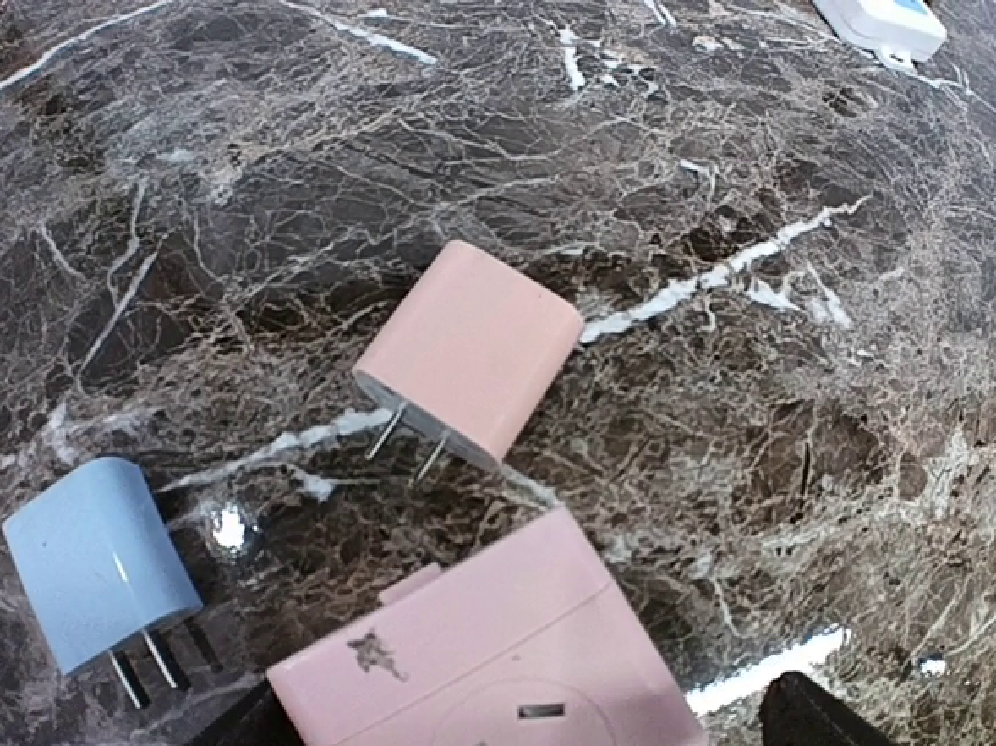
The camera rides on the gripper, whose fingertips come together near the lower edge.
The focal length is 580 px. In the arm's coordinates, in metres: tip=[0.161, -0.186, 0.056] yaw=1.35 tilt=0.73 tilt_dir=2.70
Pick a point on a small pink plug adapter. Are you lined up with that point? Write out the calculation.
Small pink plug adapter: at (504, 685)
Spot straight below the gripper: (541, 716)
Error right in the picture ~ -0.007 m
Error up in the picture ~ 0.009 m
Picture right, in the arm's axes = (cos(yaw), sin(yaw)) = (cos(1.35), sin(1.35)) = (0.219, 0.976)
Picture up, in the arm's axes = (-sin(yaw), cos(yaw)) = (-0.976, 0.219)
Move = error right * picture right + error up * picture up = -0.007 * (0.219, 0.976) + 0.009 * (-0.976, 0.219) = (-0.010, -0.005) m
Goal = tip + move = (0.161, -0.186) + (-0.010, -0.005) = (0.151, -0.191) m
Distance to move = sqrt((-0.010)**2 + (-0.005)**2) = 0.011 m
Lined up (within 0.02 m)? 0.011 < 0.02, so yes
